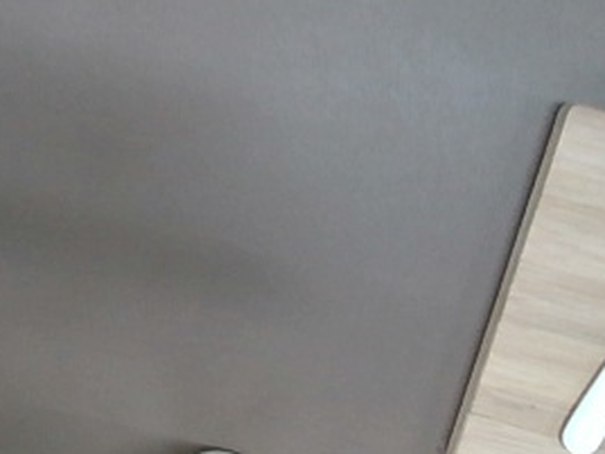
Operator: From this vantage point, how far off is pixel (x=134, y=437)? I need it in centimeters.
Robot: about 51.4 centimeters
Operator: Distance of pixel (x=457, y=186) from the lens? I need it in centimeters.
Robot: about 50.6 centimeters
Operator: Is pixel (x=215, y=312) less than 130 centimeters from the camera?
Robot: yes
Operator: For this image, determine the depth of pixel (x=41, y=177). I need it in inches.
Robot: about 19.1 inches
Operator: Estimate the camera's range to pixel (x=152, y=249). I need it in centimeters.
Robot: about 49.7 centimeters
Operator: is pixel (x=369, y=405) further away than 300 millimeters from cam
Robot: yes
